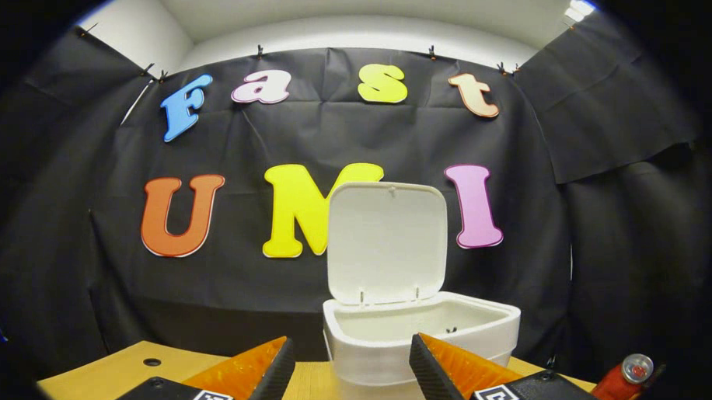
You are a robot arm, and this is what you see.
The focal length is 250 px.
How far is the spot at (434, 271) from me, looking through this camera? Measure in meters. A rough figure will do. about 0.34 meters
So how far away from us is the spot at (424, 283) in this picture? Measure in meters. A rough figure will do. about 0.34 meters
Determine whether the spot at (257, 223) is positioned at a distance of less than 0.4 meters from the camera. no
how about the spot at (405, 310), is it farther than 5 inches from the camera yes
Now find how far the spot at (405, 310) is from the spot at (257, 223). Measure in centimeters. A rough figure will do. about 47 centimeters
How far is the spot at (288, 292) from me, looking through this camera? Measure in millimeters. about 561 millimeters
